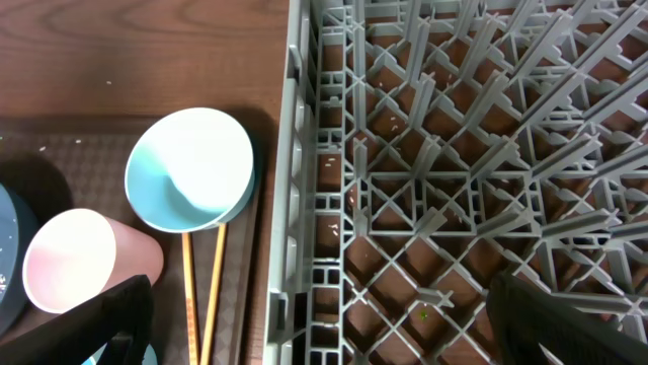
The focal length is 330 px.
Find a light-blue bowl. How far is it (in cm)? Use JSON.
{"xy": [189, 167], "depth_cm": 33.9}
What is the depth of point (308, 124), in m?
0.30
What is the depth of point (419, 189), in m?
0.30
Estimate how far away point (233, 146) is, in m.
0.33
